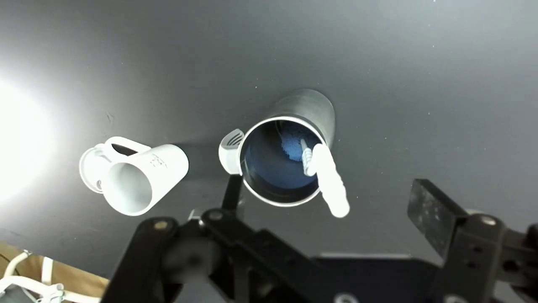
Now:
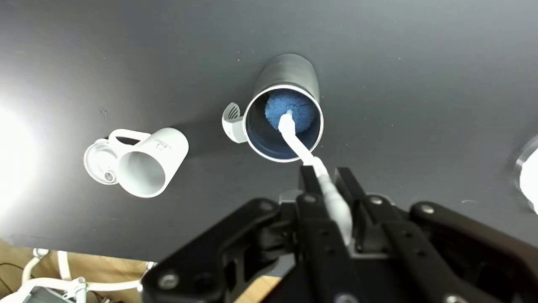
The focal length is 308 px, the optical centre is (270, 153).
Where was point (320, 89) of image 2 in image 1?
[336, 131]
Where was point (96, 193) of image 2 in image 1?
[86, 199]
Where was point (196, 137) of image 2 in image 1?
[198, 159]
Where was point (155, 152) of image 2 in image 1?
[147, 167]
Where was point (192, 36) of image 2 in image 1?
[213, 56]
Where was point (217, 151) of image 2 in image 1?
[217, 179]
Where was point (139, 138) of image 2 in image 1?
[137, 149]
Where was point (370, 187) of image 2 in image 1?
[377, 250]
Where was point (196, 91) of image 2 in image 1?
[206, 111]
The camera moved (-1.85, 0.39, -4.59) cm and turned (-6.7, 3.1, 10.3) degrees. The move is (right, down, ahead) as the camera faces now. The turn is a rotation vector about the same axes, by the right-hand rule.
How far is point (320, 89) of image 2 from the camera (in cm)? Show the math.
In image 1: (336, 131)
Lens distortion: small
Corrected for the turn = (336, 131) rotated by (6.7, -3.1, -10.3) degrees = (312, 85)
Shift in x = 312 - 320 = -8 px, too small to triangulate
Estimated depth ≈ 53.0 cm
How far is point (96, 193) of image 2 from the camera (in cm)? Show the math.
In image 1: (86, 199)
Lens distortion: small
Corrected for the turn = (86, 199) rotated by (6.7, -3.1, -10.3) degrees = (74, 198)
Shift in x = 74 - 96 = -22 px
Pixels from centre = 74 - 270 = -196 px
Depth = (focal length * move right - pixels from centre * move ahead) / shift = (308 * (-1.85) - (-196) * (-4.59)) / (-22) = (-569.8 - 899.64) / (-22) = -1469.44 / (-22) = 66.8 cm
